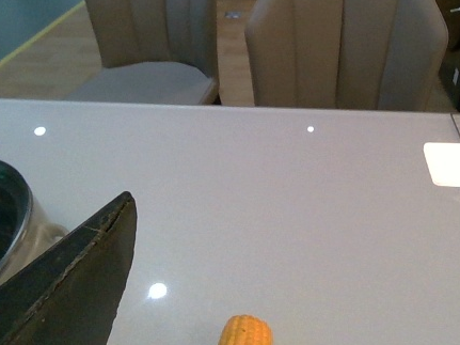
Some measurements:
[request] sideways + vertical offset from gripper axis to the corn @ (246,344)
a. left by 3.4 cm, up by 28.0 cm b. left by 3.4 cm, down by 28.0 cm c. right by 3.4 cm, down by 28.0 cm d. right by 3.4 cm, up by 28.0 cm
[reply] b.
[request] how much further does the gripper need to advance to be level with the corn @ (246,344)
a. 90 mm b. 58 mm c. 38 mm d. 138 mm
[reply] d.
